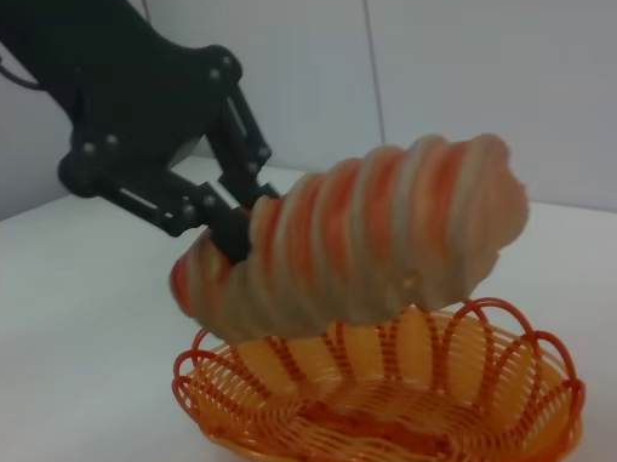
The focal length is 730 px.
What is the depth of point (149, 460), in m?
0.400
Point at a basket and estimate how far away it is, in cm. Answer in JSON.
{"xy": [435, 416], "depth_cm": 36.1}
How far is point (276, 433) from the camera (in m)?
0.374
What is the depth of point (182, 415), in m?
0.433
